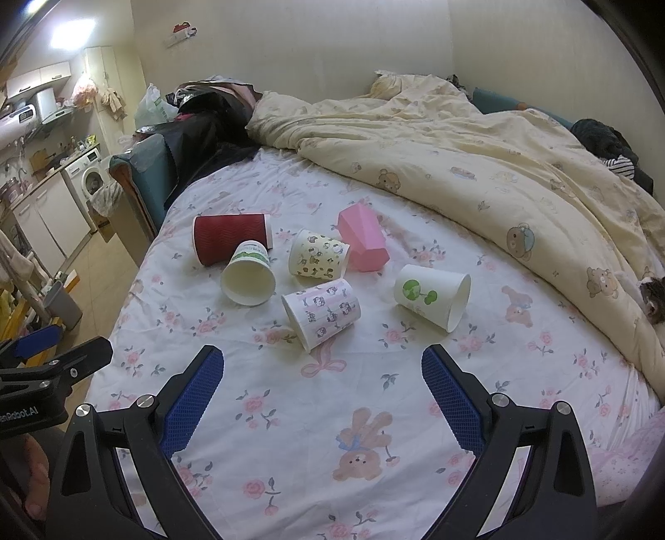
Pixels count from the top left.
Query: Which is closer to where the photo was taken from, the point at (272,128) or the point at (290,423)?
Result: point at (290,423)
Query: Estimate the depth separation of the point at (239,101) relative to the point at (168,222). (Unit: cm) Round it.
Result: 45
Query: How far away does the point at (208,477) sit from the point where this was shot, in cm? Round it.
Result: 18
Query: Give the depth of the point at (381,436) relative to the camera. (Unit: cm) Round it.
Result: 20
